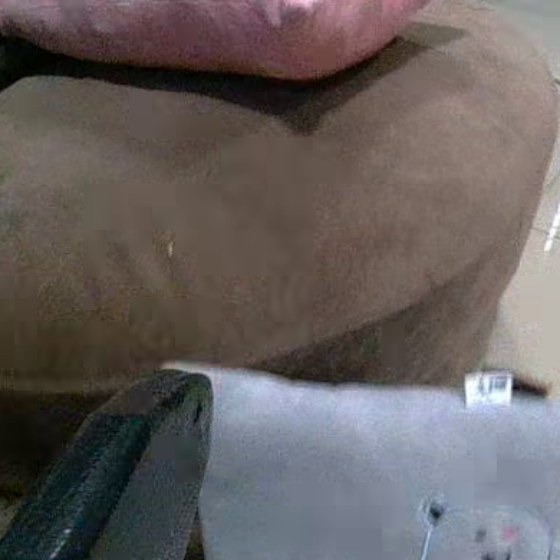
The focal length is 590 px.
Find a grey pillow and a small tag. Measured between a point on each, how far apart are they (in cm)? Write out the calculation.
Grey pillow: at (392, 527), depth: about 33.3 cm
Small tag: at (488, 388), depth: about 36.4 cm
Offset across the image: about 9.9 cm
Depth offset = 36.4 - 33.3 = 3.1 cm
Total distance = sqrt(offset across the image^2 + depth offset^2) = sqrt(9.9^2 + 3.1^2) = 10.4 cm
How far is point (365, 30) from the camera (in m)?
0.445
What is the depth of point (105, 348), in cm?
35.9
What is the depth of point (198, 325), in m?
0.369
